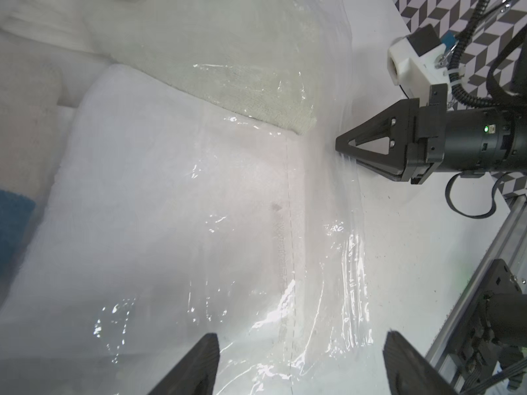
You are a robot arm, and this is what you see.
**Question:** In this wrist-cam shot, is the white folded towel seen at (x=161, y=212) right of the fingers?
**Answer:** No

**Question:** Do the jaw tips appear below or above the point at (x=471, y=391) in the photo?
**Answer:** Above

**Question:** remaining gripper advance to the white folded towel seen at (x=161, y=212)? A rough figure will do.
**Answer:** Approximately 7 centimetres

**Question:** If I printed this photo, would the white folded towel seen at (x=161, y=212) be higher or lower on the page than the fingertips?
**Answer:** Higher

